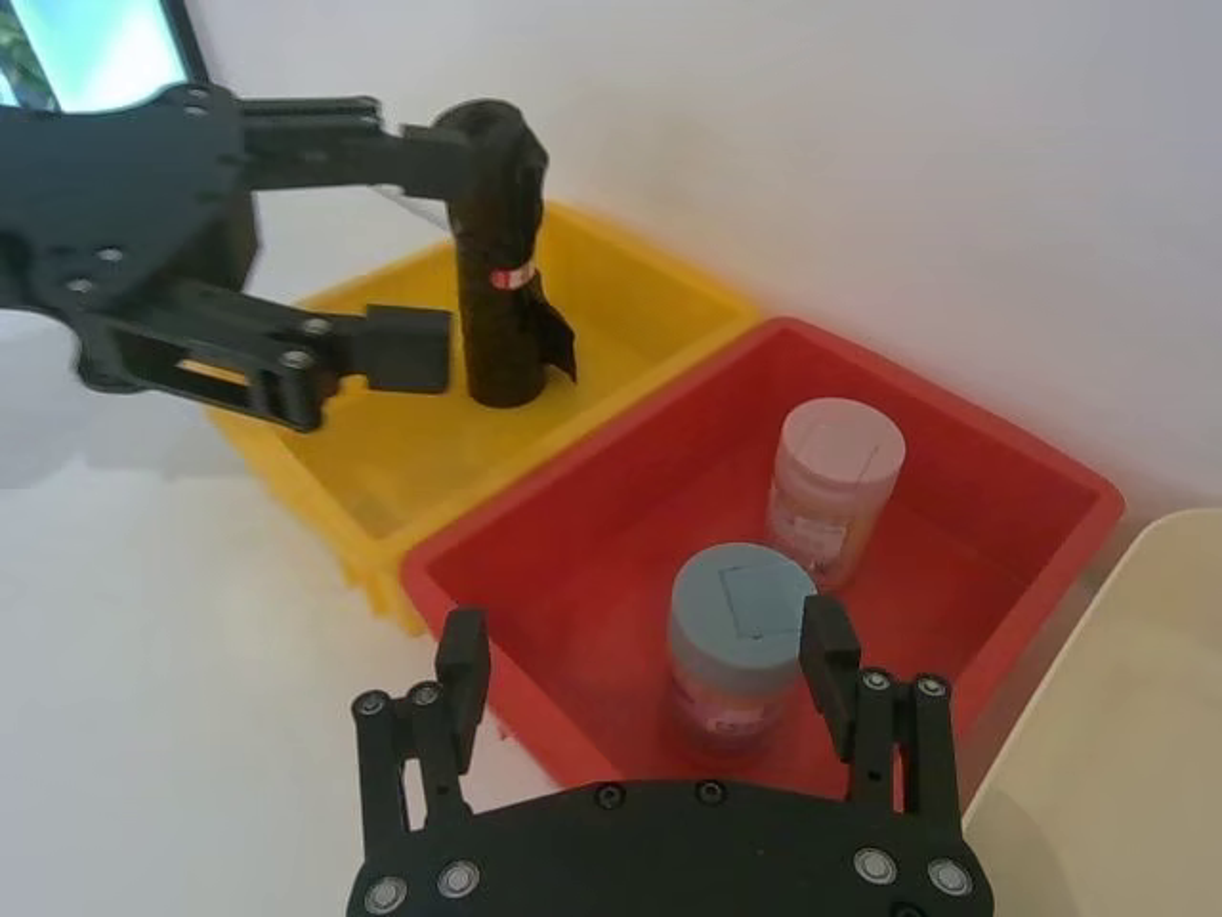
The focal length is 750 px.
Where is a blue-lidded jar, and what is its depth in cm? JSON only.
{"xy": [741, 640], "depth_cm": 23.8}
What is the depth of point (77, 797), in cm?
28.6
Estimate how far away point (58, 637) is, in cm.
33.1
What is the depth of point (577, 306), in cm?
49.5
